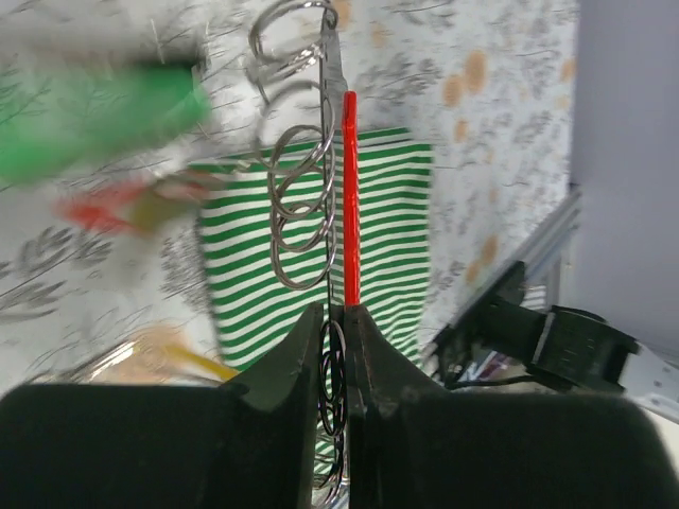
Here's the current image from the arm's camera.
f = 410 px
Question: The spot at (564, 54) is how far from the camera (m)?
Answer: 0.508 metres

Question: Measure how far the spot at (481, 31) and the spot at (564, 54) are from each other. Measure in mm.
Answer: 208 millimetres

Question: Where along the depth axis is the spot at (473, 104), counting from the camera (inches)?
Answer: 15.4 inches

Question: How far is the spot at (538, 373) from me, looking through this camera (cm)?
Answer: 44.2 centimetres

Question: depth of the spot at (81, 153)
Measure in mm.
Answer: 183 millimetres

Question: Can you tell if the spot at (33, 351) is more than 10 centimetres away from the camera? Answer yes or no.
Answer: yes

